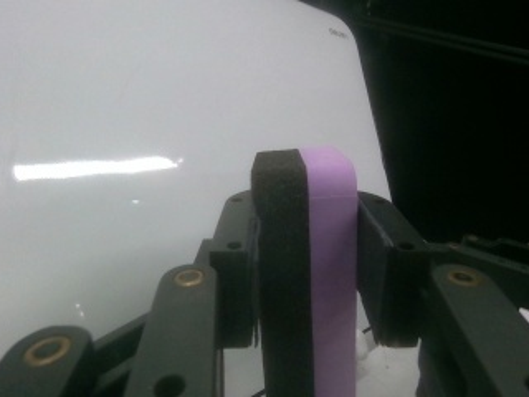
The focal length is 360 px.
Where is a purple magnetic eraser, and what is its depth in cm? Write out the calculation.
Pixel: (333, 197)
Edge pixels: (310, 273), (353, 270)
Size in pixels = sqrt((353 - 310)**2 + (273 - 270)**2) = 43 px
Actual size ~ 1.2 cm
Distance from the camera = focal length * actual size / size in pixels = 360 * 1.2 / 43 = 10.0 cm
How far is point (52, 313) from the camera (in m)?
0.157
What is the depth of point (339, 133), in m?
0.318
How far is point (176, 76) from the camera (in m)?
0.221
